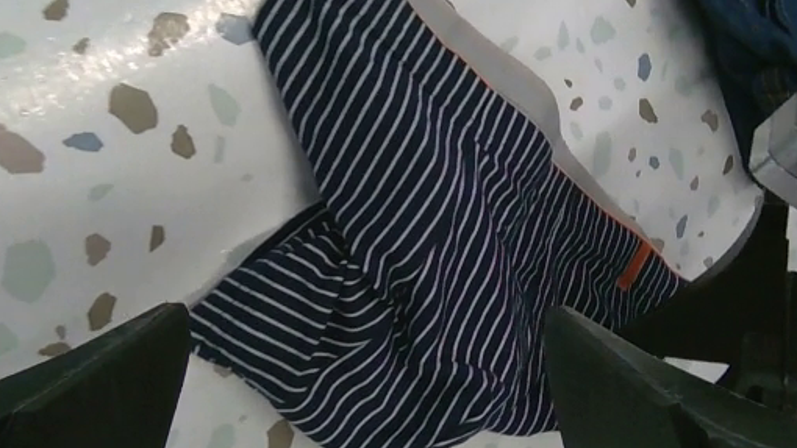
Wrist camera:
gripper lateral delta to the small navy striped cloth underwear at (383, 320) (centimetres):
0.2 to the right
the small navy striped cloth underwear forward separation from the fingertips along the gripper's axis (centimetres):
5.1
